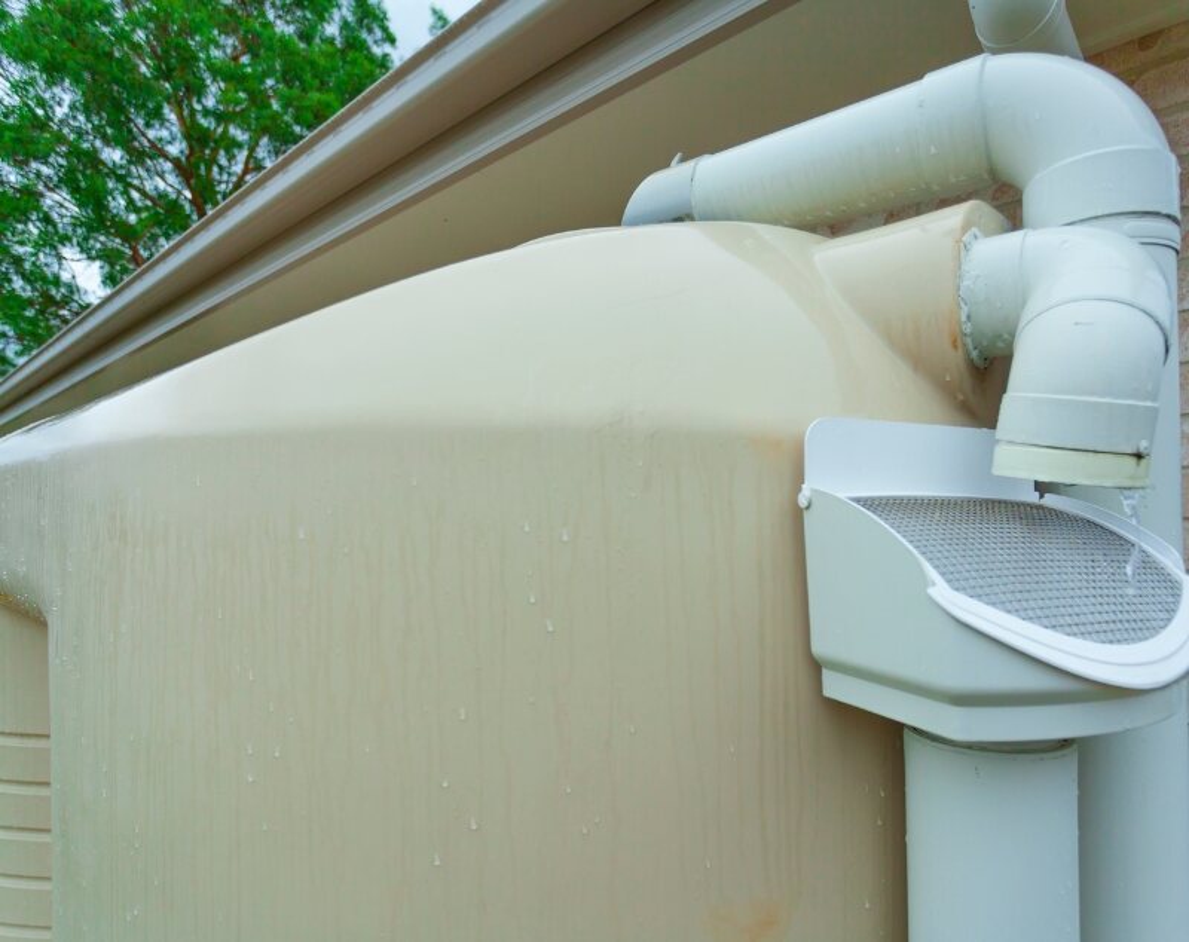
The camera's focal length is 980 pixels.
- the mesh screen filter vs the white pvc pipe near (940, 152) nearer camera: The mesh screen filter.
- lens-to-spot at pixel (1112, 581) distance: 55.0 cm.
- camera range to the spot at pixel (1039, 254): 59.7 cm.
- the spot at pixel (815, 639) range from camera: 57.5 cm.
